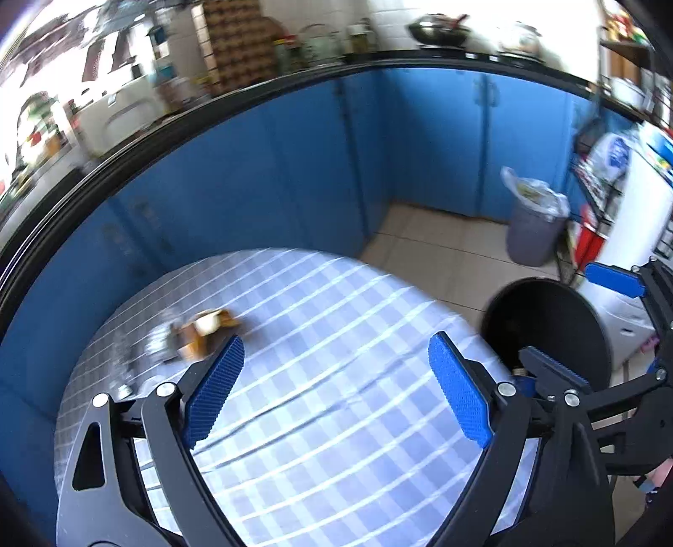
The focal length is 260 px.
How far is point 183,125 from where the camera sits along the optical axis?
346 millimetres

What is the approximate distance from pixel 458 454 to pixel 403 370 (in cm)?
8.0

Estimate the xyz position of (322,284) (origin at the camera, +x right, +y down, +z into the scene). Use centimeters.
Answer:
(-1.3, 1.3, 26.2)

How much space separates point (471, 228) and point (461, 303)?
1.558 ft

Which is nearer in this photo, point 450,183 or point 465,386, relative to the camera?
point 465,386

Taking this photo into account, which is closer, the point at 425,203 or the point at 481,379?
the point at 481,379

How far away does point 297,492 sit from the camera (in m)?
0.13

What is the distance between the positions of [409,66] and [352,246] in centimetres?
82.4

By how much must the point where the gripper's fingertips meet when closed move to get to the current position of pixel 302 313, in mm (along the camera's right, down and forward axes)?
(-31, 5, 111)

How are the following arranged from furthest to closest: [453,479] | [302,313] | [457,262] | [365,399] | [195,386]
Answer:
[457,262]
[302,313]
[365,399]
[453,479]
[195,386]

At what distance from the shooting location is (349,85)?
0.72 m

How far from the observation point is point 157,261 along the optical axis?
37.1 cm

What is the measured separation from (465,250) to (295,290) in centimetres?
103.5

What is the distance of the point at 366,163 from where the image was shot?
0.98 meters

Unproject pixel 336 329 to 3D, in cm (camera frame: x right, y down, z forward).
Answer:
(0.1, 5.1, 22.3)

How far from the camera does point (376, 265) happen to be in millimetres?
1108

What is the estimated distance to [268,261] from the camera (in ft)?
0.99

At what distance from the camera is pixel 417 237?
46.65 inches

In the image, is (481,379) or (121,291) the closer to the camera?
(481,379)

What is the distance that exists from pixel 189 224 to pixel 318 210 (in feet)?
1.43

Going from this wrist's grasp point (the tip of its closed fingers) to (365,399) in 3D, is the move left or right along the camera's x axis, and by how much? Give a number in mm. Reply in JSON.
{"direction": "right", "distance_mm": 22}

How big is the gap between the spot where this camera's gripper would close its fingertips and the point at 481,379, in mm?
76

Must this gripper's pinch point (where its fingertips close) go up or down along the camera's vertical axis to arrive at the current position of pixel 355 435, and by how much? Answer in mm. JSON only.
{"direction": "down", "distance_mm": 82}

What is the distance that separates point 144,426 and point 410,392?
172 millimetres

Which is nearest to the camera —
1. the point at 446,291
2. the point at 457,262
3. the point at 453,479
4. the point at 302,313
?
the point at 453,479

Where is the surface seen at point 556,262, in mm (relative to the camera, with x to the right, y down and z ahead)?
(1046, -40, 901)

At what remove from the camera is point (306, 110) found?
0.60 meters
